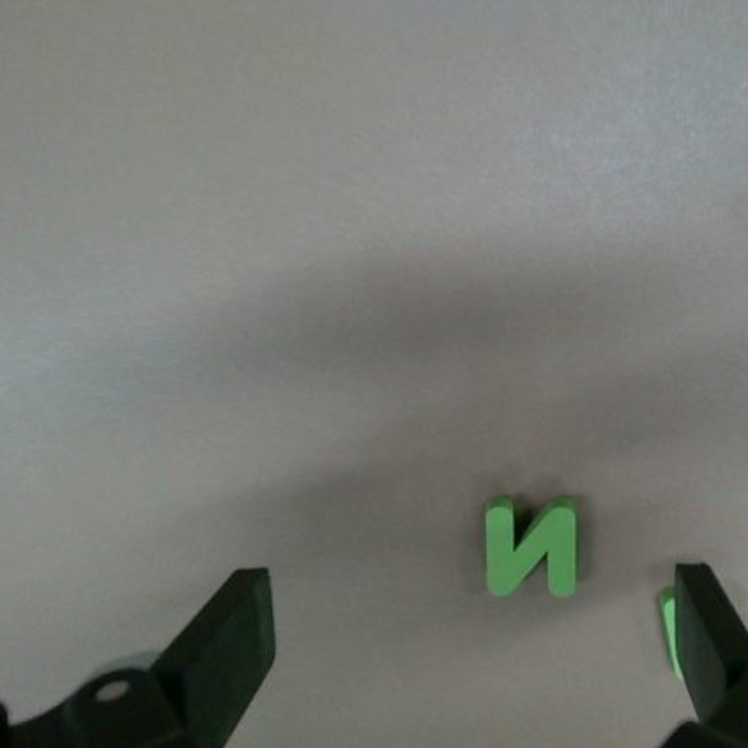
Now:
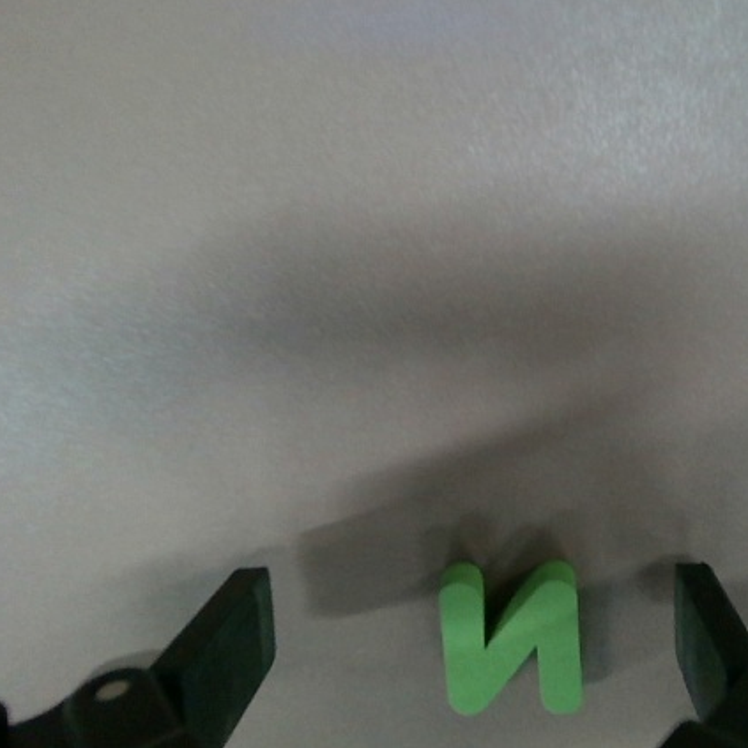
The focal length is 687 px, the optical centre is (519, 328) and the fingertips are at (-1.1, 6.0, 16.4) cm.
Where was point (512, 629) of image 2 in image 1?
[532, 539]
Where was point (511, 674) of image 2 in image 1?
[530, 569]
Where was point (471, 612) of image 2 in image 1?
[505, 527]
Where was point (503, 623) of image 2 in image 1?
[526, 535]
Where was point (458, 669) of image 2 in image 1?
[495, 565]
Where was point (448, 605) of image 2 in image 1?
[490, 521]
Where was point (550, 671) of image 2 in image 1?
[555, 567]
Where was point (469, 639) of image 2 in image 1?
[503, 545]
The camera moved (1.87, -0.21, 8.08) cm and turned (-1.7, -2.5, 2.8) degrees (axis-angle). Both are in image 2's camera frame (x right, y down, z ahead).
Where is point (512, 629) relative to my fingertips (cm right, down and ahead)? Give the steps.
Match in image 1: (532, 539)
Lens distortion: small
Without the rotation = (532, 539) rotated by (1.7, 2.5, -2.8) degrees = (572, 516)
Disparity in y = 516 − 629 = -113 px
Pixels from centre = 516 − 328 = 188 px
Depth = (focal length × move down − pixels from centre × move ahead) ÷ disparity = (687 × (-0.21) − 188 × 8.08) ÷ (-113) = (-144.27 − 1519.04) ÷ (-113) = -1663.31 ÷ (-113) = 14.7 cm
Right of the camera = (x − centre x) × depth ÷ focal length = (512 − 519) × 14.7 ÷ 687 = -0.1 cm
Down from the camera = (y − centre y) × depth ÷ focal length = (629 − 328) × 14.7 ÷ 687 = 6.4 cm
From the fingertips = (right, down, depth) − fingertips = (-0.1, 6.4, 14.7) − (-1.1, 6.0, 16.4) = (1.0, 0.4, -1.7) cm
Would closing now pinch that exact spot? yes
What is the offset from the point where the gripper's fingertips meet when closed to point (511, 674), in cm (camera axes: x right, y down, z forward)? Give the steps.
Match in image 1: (530, 569)
Lens distortion: small
Without the rotation = (530, 569) rotated by (1.7, 2.5, -2.8) degrees = (571, 545)
Disparity in y = 545 − 674 = -129 px
Pixels from centre = 545 − 328 = 217 px
Depth = (focal length × move down − pixels from centre × move ahead) ÷ disparity = (687 × (-0.21) − 217 × 8.08) ÷ (-129) = (-144.27 − 1753.36) ÷ (-129) = -1897.63 ÷ (-129) = 14.7 cm
Right of the camera = (x − centre x) × depth ÷ focal length = (511 − 519) × 14.7 ÷ 687 = -0.2 cm
Down from the camera = (y − centre y) × depth ÷ focal length = (674 − 328) × 14.7 ÷ 687 = 7.4 cm
From the fingertips = (right, down, depth) − fingertips = (-0.2, 7.4, 14.7) − (-1.1, 6.0, 16.4) = (0.9, 1.4, -1.7) cm
Would closing now pinch that exact spot? maybe
